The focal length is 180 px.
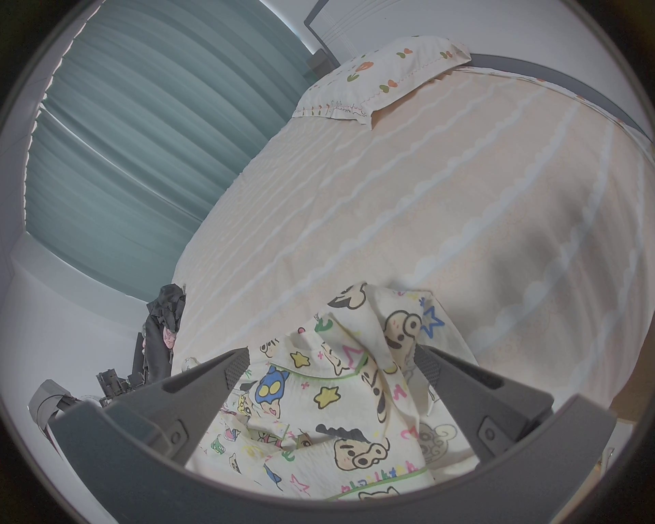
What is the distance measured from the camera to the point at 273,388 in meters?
0.148

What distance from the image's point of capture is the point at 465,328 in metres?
0.110

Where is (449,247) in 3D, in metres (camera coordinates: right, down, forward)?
(0.112, -0.014, 0.143)

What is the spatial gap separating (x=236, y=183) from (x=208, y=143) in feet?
1.860

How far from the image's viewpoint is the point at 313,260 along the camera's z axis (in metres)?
0.242

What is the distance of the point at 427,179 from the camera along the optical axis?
0.602 feet

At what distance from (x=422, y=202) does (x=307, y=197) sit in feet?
0.691

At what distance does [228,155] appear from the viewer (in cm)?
116.8

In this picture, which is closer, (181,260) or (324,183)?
(324,183)

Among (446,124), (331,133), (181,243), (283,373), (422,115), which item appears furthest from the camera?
(181,243)

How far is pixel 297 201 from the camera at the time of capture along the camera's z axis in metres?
0.340

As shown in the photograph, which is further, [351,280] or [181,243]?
[181,243]

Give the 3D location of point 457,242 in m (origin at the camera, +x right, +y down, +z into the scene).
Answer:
(0.119, -0.019, 0.139)

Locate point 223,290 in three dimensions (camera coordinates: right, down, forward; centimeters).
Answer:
(-24.9, 6.6, 38.7)

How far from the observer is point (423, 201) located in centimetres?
17.7

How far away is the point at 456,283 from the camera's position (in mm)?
128

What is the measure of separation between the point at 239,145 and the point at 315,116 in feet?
3.083

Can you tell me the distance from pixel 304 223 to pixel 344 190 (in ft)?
0.274

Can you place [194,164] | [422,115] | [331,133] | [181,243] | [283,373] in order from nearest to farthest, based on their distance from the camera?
[283,373]
[422,115]
[331,133]
[194,164]
[181,243]

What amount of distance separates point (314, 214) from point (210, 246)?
592 mm

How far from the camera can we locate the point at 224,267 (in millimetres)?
443

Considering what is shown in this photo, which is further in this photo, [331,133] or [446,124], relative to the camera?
[331,133]

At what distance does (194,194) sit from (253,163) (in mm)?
799
